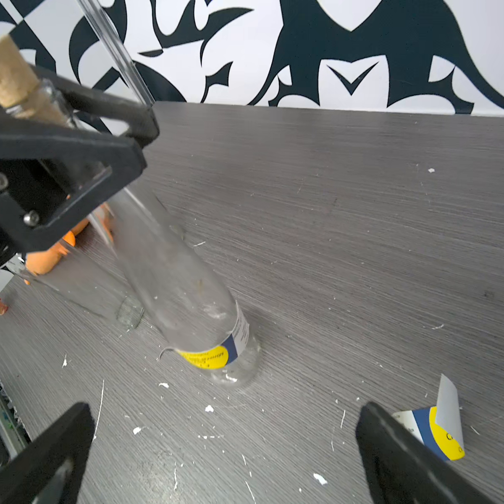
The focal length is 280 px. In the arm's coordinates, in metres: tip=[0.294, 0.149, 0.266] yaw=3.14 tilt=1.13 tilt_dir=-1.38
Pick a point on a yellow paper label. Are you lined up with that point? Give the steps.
Yellow paper label: pixel (450, 447)
Spot straight below the gripper: (325, 456)
Offset right in the picture ≈ 0.103 m
Offset up in the picture ≈ 0.003 m
Picture right, in the arm's axes = (cos(yaw), sin(yaw)) = (cos(3.14), sin(3.14)) = (-1.000, 0.002)
Picture up, in the arm's axes = (-sin(yaw), cos(yaw)) = (-0.002, -1.000)
Move = offset right × picture right + offset up × picture up = 0.103 × (-1.000, 0.002) + 0.003 × (-0.002, -1.000) = (-0.103, -0.003) m
Goal = tip + move = (0.294, 0.149) + (-0.103, -0.003) = (0.191, 0.146) m
Length of the move = √((-0.103)² + (-0.003)²) = 0.103 m
Lined up (within 0.02 m)? 0.103 ≥ 0.02, so no
